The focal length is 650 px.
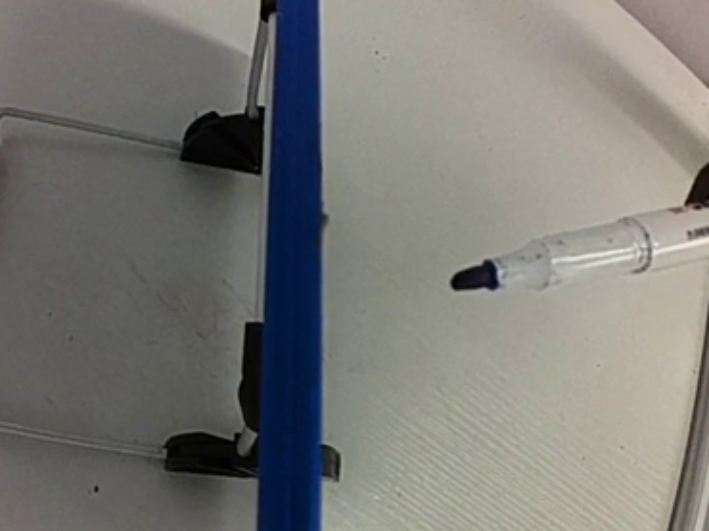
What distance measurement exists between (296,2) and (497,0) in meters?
0.50

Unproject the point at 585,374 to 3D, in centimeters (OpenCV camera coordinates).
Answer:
(14.1, 6.5, 37.7)

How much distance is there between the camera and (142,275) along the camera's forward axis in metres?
0.29

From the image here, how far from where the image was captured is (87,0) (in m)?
0.34

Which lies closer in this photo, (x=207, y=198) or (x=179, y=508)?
(x=179, y=508)

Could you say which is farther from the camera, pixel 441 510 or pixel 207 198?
pixel 207 198

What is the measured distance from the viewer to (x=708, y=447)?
15.38 inches

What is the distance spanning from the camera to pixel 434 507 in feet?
0.97

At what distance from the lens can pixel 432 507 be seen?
297mm

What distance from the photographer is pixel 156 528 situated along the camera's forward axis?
240 mm

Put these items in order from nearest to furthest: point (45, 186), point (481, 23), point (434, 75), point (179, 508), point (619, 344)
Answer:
point (179, 508) < point (45, 186) < point (619, 344) < point (434, 75) < point (481, 23)

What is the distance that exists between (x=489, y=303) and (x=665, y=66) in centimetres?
43.6

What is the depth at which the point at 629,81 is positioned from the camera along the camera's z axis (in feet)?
1.86

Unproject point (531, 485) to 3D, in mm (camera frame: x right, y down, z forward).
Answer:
(96, 116, 326)

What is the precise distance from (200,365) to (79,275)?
68 mm

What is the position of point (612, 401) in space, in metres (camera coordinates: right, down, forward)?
(0.160, 0.082, 0.377)

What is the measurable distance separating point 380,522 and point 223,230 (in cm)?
15.8

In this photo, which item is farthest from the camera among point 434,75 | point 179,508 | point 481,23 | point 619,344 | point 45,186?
point 481,23

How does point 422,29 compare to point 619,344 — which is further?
point 422,29

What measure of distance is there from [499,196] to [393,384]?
0.510 feet

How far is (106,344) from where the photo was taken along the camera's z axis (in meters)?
0.27

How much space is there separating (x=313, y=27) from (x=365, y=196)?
0.28m

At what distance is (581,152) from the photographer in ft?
1.56
